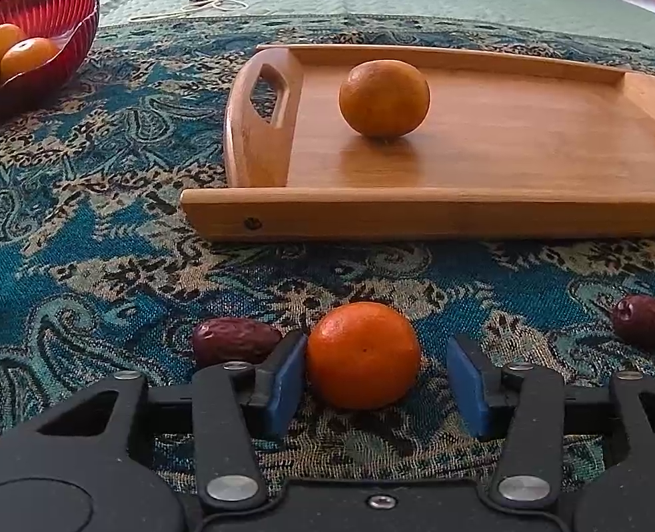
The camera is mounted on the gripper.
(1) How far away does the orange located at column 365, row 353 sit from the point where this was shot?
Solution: 144 millimeters
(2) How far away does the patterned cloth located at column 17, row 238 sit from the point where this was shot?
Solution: 226 millimeters
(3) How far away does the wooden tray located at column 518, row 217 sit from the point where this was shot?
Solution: 211 millimeters
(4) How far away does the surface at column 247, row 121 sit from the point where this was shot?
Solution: 252 millimeters
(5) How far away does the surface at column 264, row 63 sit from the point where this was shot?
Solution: 328 millimeters
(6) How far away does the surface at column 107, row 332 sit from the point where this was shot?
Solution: 177 millimeters
